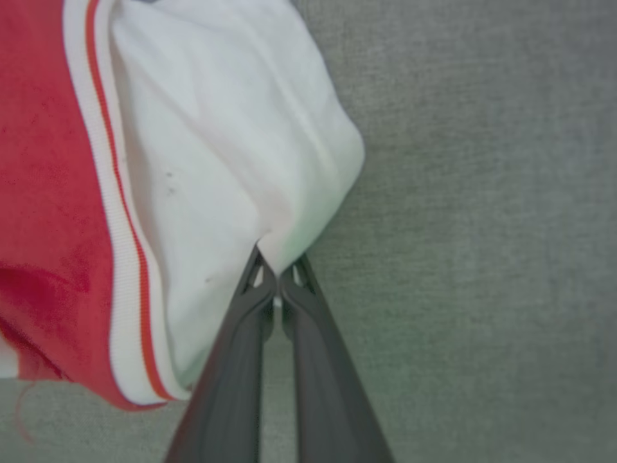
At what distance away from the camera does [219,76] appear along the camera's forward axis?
10.0 cm

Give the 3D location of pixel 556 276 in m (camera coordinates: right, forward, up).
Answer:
(0.084, 0.114, -0.015)

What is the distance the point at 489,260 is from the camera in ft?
0.377

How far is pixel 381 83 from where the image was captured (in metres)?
0.110

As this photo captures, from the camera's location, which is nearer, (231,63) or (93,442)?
(231,63)

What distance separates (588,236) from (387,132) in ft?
0.248

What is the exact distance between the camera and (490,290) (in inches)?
4.55

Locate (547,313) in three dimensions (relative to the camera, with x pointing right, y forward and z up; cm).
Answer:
(8.2, 11.5, -2.8)

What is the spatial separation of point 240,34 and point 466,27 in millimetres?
76

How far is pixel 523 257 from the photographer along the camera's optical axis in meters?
0.114

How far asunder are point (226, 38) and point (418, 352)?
0.130 metres

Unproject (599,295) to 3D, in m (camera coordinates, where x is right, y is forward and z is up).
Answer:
(0.098, 0.112, -0.022)

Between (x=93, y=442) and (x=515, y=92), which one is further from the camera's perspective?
(x=93, y=442)

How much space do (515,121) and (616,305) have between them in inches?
2.79

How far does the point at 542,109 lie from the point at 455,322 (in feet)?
0.252

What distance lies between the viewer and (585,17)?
107 mm

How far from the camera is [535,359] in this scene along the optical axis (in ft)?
0.377

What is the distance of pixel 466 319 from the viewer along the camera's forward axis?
4.59 inches

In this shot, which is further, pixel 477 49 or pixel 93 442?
pixel 93 442

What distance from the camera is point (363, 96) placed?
11.0 centimetres

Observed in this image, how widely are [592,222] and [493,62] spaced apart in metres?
0.062
